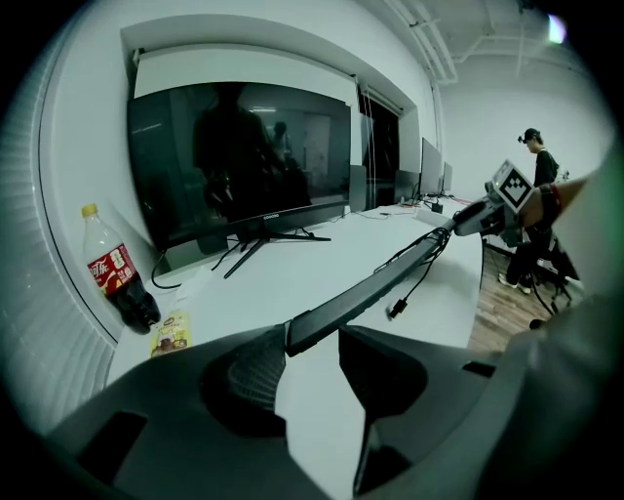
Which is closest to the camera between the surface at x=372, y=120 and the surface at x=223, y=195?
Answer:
the surface at x=223, y=195
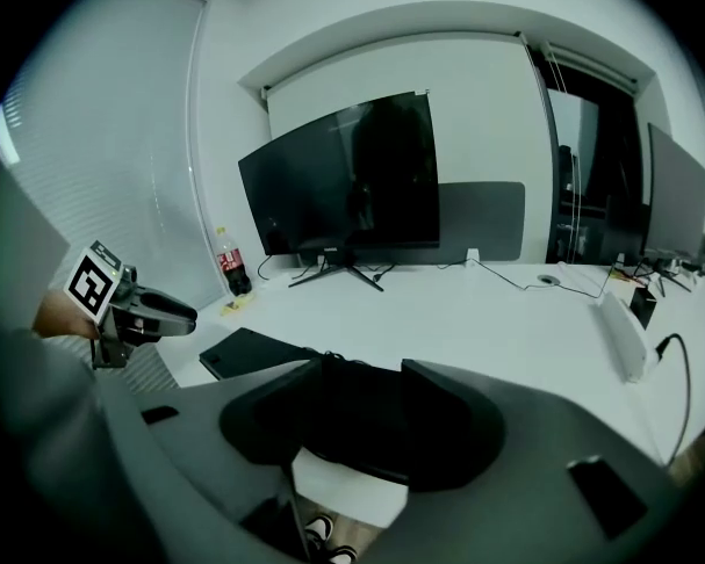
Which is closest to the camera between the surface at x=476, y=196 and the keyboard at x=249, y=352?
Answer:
the keyboard at x=249, y=352
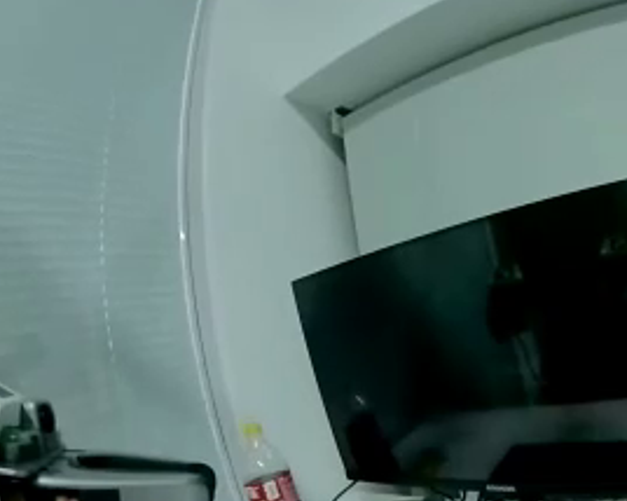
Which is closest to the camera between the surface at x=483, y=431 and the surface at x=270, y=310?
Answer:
the surface at x=483, y=431
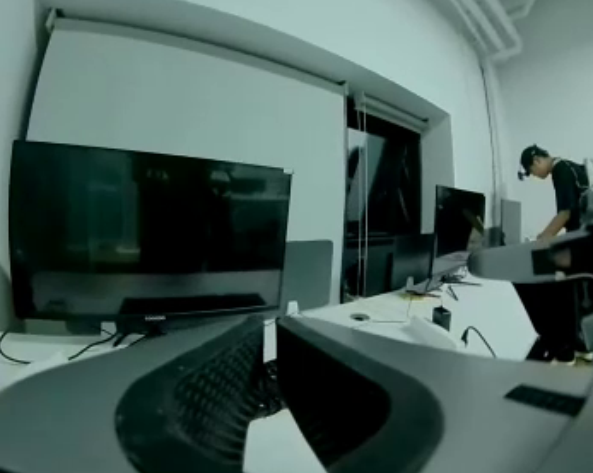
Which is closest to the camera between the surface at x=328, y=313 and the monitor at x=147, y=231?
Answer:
the monitor at x=147, y=231
